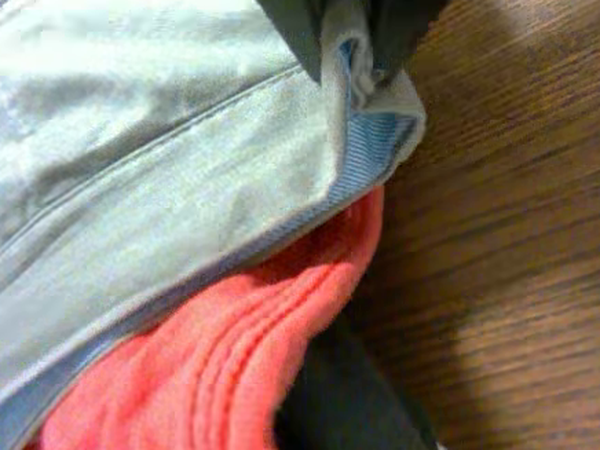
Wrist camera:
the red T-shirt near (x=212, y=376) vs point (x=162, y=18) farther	point (x=162, y=18)
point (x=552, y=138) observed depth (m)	0.09
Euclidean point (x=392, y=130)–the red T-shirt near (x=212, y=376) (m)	0.06
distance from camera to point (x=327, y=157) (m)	0.10
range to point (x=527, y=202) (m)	0.09
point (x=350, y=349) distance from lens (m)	0.10
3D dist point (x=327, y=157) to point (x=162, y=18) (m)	0.08
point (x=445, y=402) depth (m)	0.10
